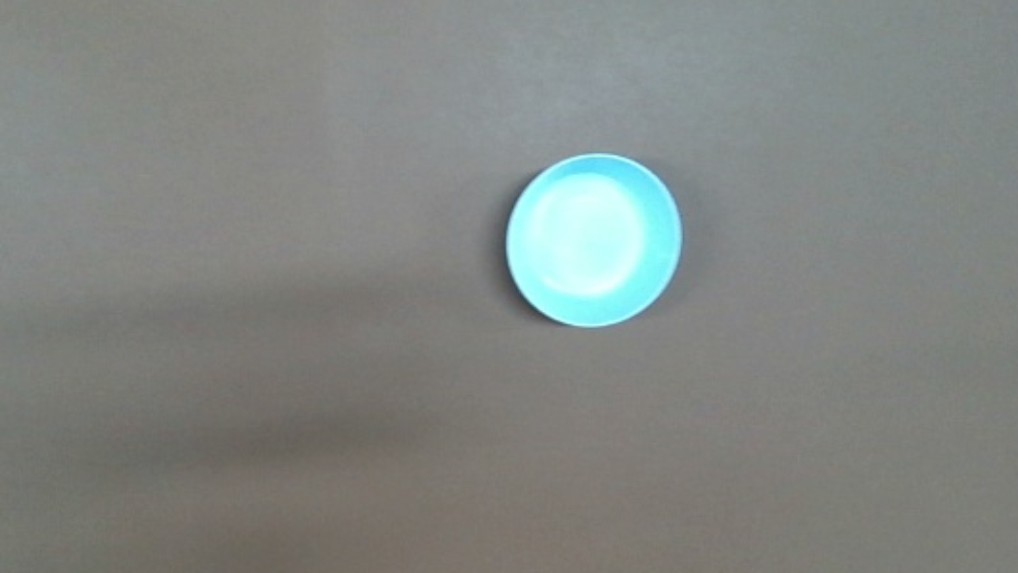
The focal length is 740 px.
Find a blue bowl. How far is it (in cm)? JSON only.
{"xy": [593, 232], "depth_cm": 54.9}
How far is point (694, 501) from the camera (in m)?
0.61
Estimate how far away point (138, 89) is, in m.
0.54
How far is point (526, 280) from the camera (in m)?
0.55
